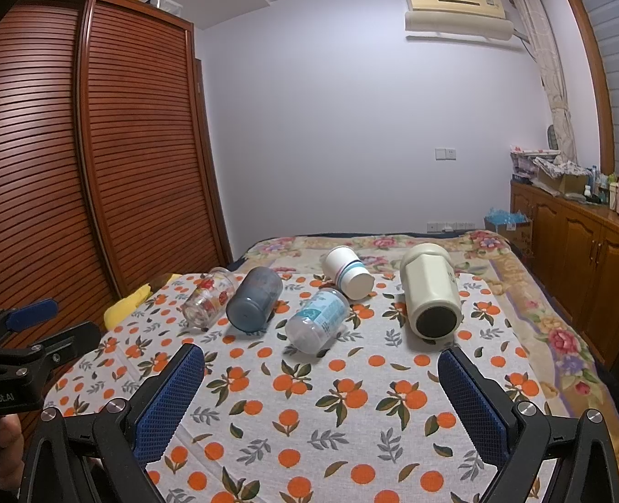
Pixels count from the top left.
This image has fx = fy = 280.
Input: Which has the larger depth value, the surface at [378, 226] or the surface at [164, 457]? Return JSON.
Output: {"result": "surface at [378, 226]"}
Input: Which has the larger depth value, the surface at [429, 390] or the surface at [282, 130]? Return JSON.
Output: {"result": "surface at [282, 130]"}
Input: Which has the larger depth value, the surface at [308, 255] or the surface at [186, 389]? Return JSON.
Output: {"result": "surface at [308, 255]"}
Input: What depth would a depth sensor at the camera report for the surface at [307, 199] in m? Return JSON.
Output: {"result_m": 2.35}
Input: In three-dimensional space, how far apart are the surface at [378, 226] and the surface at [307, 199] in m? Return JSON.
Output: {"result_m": 0.64}
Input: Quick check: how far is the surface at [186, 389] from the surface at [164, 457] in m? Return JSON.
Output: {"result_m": 0.22}
